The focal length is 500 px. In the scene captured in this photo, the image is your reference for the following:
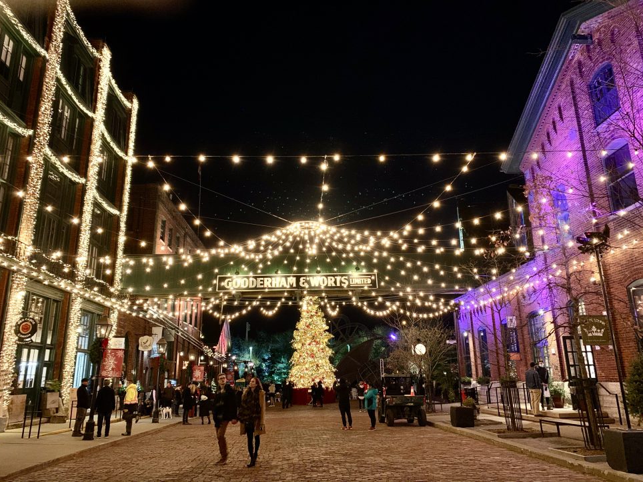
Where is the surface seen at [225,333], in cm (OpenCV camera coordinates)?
(-1077, 1036, 5614)

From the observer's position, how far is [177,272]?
25342 millimetres

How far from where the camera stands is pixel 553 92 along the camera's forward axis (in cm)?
1947

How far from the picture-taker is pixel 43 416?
17.8 m

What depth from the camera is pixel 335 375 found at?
164 feet

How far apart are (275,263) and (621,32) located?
16636 mm

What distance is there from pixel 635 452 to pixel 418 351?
53.8ft

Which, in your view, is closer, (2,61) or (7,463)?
(7,463)

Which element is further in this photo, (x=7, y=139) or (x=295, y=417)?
(x=295, y=417)

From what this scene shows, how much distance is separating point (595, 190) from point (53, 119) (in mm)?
20093

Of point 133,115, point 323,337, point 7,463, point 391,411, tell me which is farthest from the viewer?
point 323,337

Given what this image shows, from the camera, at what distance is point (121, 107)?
1066 inches

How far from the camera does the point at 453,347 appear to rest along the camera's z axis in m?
43.9

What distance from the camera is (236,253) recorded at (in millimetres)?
24914

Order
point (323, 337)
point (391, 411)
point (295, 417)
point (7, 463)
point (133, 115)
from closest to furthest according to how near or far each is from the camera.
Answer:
point (7, 463) → point (391, 411) → point (295, 417) → point (133, 115) → point (323, 337)

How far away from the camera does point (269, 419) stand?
883 inches

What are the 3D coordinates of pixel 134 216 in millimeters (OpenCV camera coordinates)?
(-11768, -1548, 31533)

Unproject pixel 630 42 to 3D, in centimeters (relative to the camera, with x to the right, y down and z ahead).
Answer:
(905, -582, 1489)

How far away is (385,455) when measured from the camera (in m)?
10.4

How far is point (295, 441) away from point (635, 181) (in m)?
12.4

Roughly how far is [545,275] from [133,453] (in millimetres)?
16021

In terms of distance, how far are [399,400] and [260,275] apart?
9.71 metres

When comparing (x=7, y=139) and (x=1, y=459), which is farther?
(x=7, y=139)
